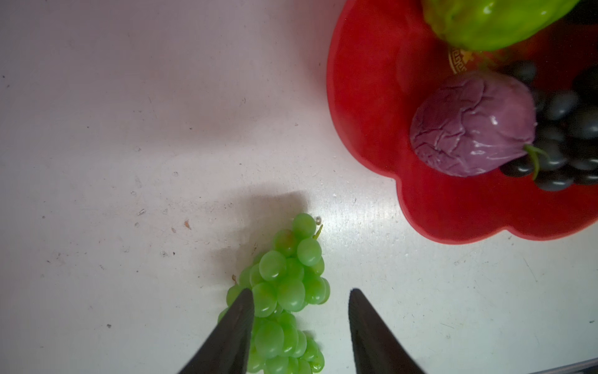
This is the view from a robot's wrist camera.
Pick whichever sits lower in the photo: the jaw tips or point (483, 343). Point (483, 343)
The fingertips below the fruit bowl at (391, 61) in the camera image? Yes
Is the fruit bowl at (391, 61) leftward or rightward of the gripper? Right
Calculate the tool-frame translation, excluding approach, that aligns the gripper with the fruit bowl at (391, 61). Right: 2.5 inches, then up: 3.7 inches
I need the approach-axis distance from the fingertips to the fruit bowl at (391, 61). 3.9 inches
